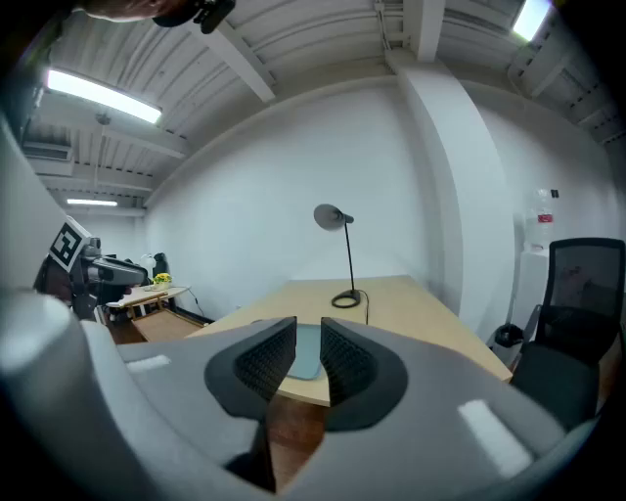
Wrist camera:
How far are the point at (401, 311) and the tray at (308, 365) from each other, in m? Approx. 0.420 meters.
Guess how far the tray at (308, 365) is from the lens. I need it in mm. Approx. 330 millimeters.
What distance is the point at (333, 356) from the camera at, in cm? Approx. 8.3 centimeters.
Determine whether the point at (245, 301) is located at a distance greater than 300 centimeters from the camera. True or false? False.
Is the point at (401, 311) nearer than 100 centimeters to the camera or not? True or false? True.
